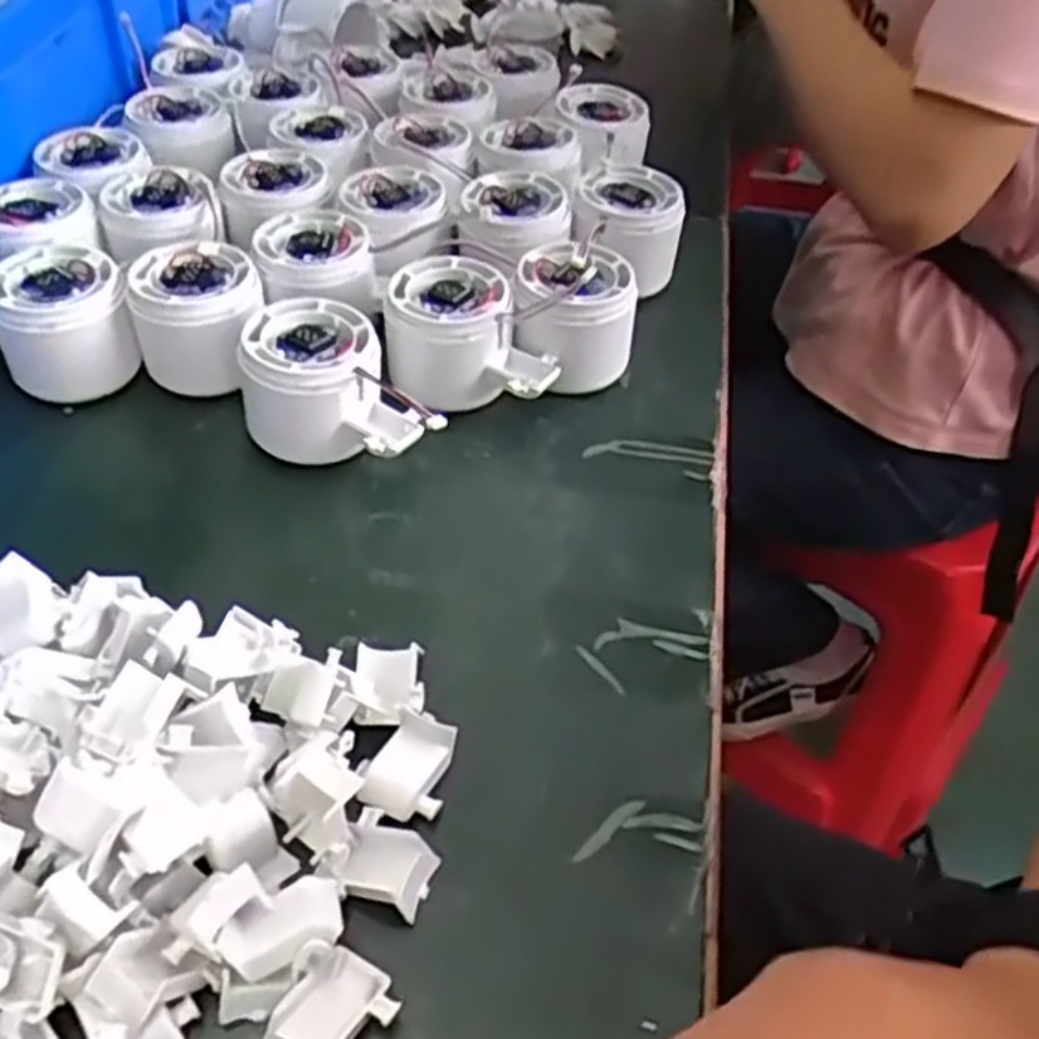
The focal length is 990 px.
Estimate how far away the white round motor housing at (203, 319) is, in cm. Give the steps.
Edges: (192, 240), (192, 397)
Physical span ~ 7.3 cm
Apparent span = 397 - 240 = 157 px
Depth = focal length * physical span / apparent span = 990 * 7.3 / 157 = 46.0 cm
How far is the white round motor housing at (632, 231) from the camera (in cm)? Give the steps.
Edges: (639, 165), (639, 299)
Physical span ~ 7.1 cm
Apparent span = 299 - 165 = 134 px
Depth = focal length * physical span / apparent span = 990 * 7.1 / 134 = 52.5 cm
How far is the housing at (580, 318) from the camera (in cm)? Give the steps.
Edges: (575, 243), (575, 395)
Physical span ~ 7.3 cm
Apparent span = 395 - 243 = 152 px
Depth = focal length * physical span / apparent span = 990 * 7.3 / 152 = 47.5 cm
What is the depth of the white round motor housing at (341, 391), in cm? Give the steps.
Edges: (244, 420), (447, 420)
Physical span ~ 8.7 cm
Apparent span = 447 - 244 = 203 px
Depth = focal length * physical span / apparent span = 990 * 8.7 / 203 = 42.4 cm
